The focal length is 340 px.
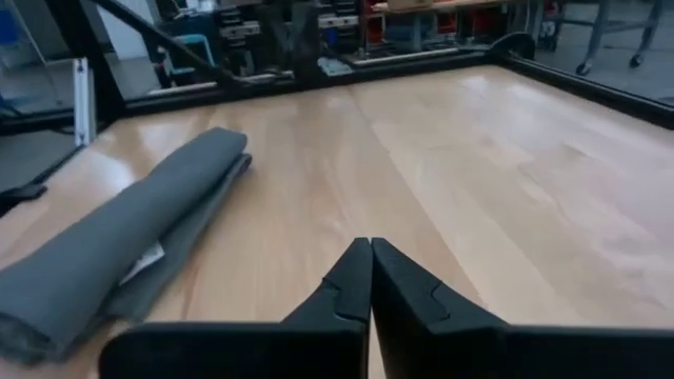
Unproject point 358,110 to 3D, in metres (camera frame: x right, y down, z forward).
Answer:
(0.030, -0.125, 0.524)

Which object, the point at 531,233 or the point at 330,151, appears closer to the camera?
the point at 531,233

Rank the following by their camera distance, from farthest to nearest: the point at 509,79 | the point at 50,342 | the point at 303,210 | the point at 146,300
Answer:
the point at 509,79 → the point at 303,210 → the point at 146,300 → the point at 50,342

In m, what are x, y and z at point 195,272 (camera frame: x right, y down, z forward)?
(-0.109, 0.061, 0.259)

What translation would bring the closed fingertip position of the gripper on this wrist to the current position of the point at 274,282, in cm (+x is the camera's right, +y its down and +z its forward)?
(-5.6, 4.6, 13.2)

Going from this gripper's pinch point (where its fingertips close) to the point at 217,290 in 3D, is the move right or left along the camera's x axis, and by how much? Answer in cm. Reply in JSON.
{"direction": "left", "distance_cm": 9.6}

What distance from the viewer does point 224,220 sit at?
0.31m

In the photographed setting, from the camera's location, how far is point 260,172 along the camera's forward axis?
1.262ft

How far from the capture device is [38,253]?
0.22m

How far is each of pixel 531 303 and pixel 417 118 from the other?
1.041 ft

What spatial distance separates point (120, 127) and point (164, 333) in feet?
2.15

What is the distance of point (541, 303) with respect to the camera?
20.4 cm

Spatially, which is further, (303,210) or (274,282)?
(303,210)

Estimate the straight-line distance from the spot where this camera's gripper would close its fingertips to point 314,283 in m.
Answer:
0.14

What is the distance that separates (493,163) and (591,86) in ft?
0.79

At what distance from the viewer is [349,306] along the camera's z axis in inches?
2.46

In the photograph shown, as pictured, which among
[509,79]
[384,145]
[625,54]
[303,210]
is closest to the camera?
[303,210]

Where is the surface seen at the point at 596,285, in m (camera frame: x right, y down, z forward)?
(0.161, 0.059, 0.211)

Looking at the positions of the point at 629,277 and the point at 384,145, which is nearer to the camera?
the point at 629,277

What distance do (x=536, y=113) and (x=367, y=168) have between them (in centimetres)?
25.3

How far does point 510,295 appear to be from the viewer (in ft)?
0.69

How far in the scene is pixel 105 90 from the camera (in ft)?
1.91

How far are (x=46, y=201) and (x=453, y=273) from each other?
0.43m

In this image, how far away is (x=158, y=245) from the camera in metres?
0.27

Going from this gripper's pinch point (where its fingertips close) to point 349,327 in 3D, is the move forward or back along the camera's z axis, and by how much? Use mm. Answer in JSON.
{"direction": "back", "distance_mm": 73}

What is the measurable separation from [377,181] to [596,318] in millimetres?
202

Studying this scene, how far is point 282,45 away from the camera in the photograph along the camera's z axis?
0.39m
